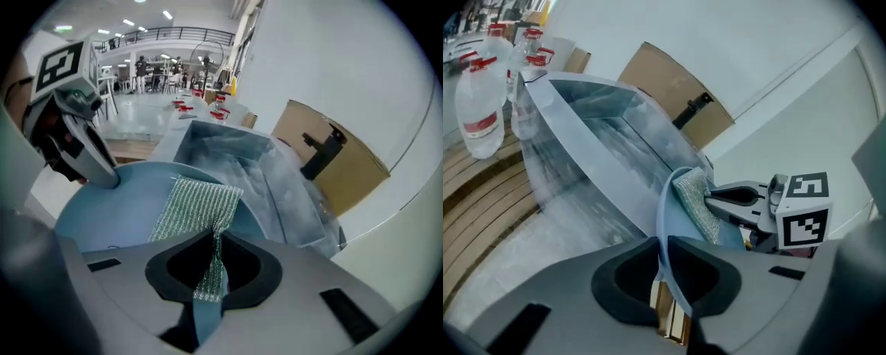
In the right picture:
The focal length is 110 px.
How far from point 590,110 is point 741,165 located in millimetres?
903

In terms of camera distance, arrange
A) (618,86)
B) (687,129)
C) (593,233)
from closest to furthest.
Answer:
(593,233)
(618,86)
(687,129)

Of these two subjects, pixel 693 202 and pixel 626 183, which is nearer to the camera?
pixel 626 183

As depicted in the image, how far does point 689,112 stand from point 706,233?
16.60 inches

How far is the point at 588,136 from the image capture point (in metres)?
0.130

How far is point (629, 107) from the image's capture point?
0.427 meters

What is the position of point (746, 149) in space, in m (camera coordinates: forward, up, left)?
(0.684, 0.194, -0.552)

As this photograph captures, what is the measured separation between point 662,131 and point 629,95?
0.185m

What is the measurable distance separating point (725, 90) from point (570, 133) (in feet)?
1.960

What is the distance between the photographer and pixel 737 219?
6.09 inches

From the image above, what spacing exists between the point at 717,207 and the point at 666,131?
350 millimetres

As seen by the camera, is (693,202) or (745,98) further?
(745,98)

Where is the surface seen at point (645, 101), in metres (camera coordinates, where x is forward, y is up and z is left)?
(0.399, 0.297, 0.071)

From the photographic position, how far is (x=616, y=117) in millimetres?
430

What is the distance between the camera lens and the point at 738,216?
151 millimetres

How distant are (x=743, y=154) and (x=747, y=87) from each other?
0.440 m

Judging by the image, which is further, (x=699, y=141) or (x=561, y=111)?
(x=699, y=141)

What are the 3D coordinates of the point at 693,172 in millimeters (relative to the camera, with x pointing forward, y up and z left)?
(192, 9, -49)

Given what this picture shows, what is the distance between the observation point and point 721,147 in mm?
535

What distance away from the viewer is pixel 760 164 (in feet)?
2.255

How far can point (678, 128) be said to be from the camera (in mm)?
462

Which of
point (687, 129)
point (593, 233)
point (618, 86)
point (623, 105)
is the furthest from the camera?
point (687, 129)

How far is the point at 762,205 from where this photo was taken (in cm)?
14.3
